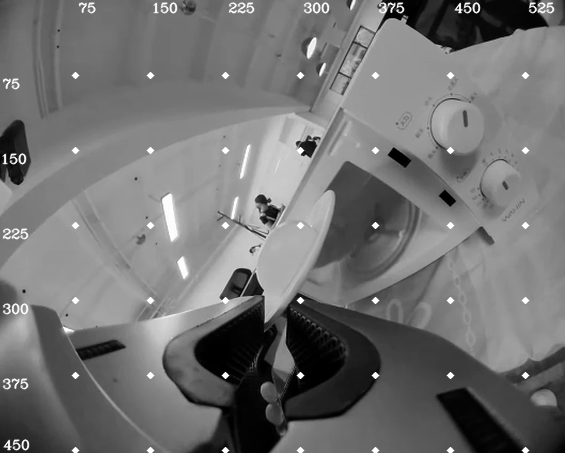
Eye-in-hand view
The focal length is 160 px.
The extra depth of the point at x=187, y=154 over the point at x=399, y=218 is 2.7 m.
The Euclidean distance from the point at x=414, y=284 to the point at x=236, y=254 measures 5.4 m.
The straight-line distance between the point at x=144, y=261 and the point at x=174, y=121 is 3.4 m.
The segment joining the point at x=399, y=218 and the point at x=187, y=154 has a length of 3.9 m.
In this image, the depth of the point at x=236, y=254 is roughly 5.3 m.
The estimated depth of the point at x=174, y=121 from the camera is 1.1 m.
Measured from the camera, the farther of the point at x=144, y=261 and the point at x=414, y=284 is the point at x=144, y=261.
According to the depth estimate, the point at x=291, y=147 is 4.7 m from the camera.
